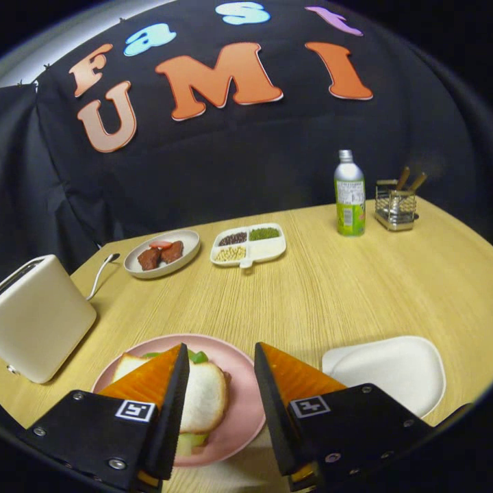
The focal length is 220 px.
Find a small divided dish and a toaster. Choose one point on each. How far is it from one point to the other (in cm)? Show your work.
Small divided dish: at (266, 248), depth ≈ 43.3 cm
Toaster: at (44, 326), depth ≈ 24.4 cm
Difference across the image ≈ 38.0 cm
Depth difference = 43.3 - 24.4 = 18.9 cm
Total distance = √(difference across the image² + depth difference²) = √(38.0² + 18.9²) = 42.4 cm
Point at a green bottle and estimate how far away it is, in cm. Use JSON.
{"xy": [348, 173], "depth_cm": 33.2}
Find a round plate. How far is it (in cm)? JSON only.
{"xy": [183, 235], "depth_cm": 59.9}
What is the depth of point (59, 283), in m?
0.291
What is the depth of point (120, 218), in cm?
95.1
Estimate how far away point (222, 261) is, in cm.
43.7
